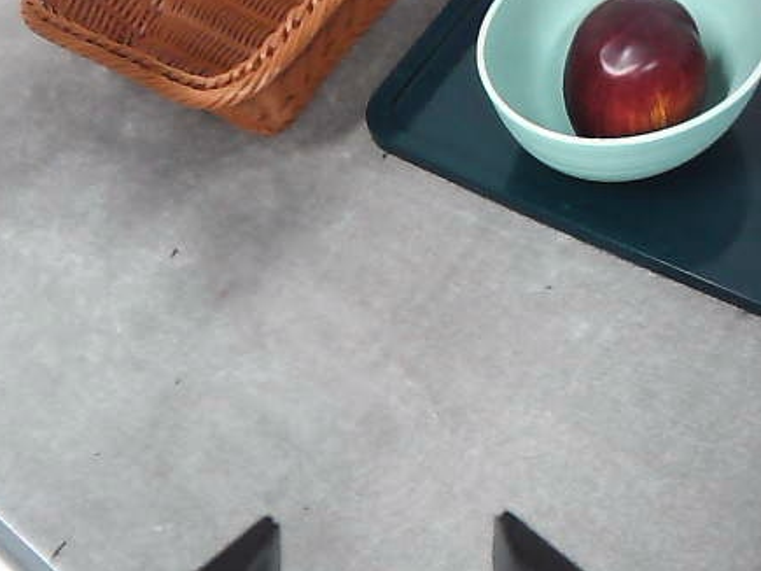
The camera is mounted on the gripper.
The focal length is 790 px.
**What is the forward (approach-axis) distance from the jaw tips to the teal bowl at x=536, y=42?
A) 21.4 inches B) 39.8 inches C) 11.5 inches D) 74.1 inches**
C) 11.5 inches

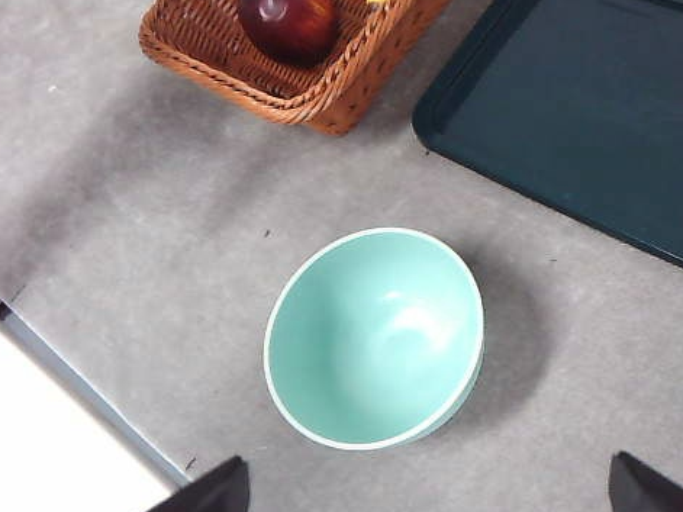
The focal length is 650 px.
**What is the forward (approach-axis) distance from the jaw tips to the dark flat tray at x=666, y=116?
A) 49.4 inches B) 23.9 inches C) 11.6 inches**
C) 11.6 inches

